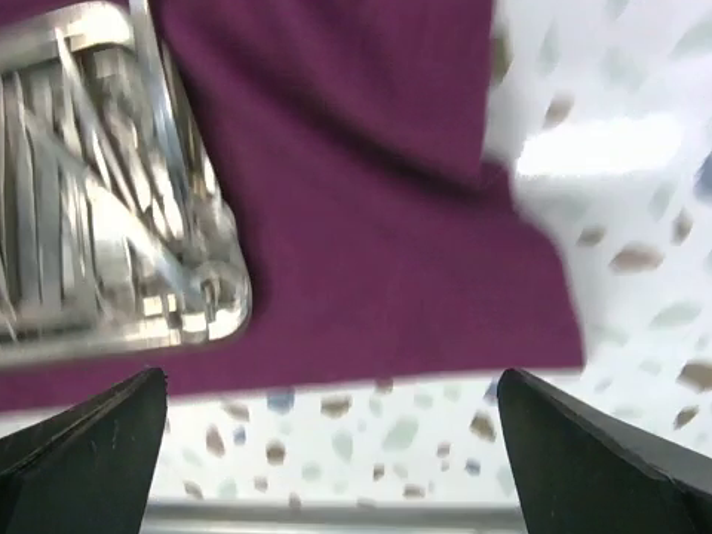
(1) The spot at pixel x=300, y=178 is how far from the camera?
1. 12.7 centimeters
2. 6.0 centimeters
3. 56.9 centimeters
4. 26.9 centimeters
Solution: 4
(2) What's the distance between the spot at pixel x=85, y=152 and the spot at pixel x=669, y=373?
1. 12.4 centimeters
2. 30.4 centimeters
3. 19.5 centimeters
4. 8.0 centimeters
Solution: 2
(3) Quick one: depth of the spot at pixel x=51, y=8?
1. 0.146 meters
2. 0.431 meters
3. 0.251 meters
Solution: 3
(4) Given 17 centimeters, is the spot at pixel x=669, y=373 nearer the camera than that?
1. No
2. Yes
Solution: 1
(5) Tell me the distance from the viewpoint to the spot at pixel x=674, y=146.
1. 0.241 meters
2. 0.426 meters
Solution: 1
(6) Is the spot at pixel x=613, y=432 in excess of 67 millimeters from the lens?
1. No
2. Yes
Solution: 2
